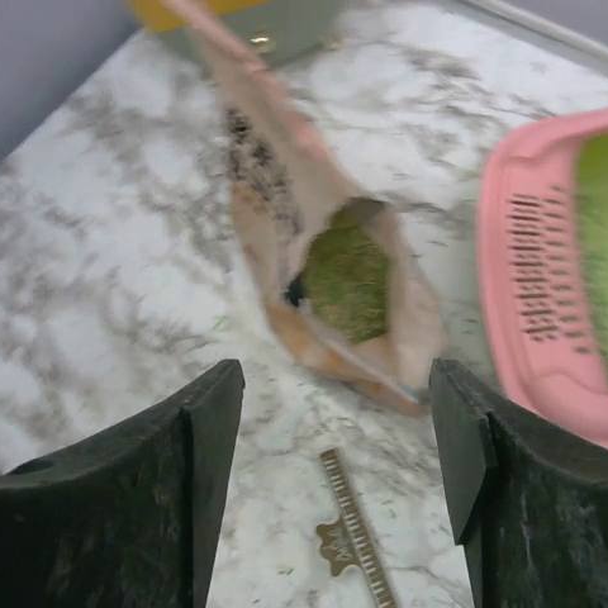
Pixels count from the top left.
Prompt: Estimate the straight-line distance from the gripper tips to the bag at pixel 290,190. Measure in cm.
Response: 17.7 cm from the fingertips.

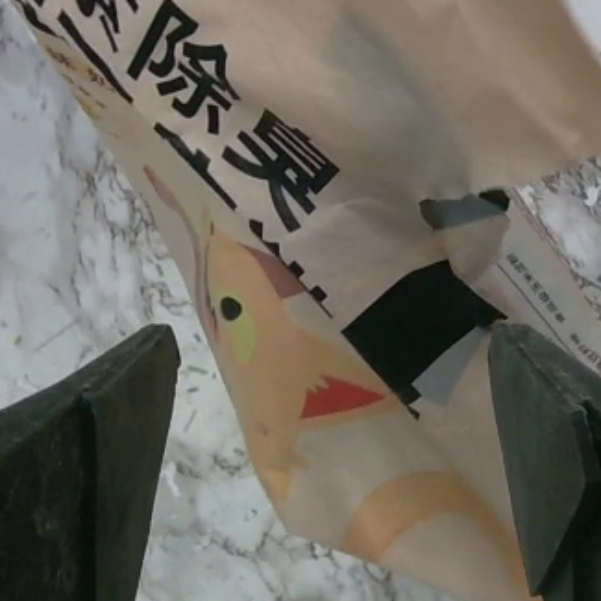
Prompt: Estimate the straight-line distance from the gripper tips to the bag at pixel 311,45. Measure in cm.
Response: 5.8 cm from the fingertips.

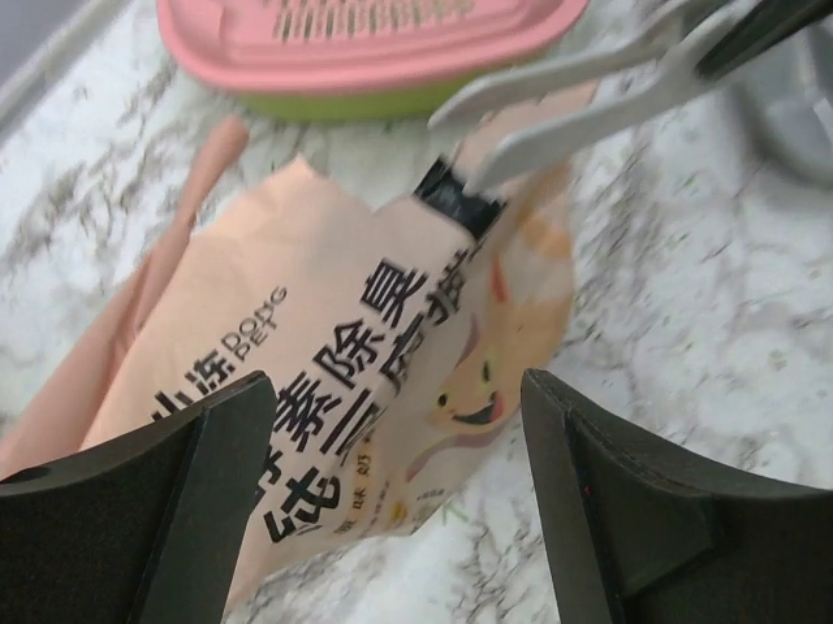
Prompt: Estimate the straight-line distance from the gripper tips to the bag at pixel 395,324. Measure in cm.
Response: 3.5 cm from the fingertips.

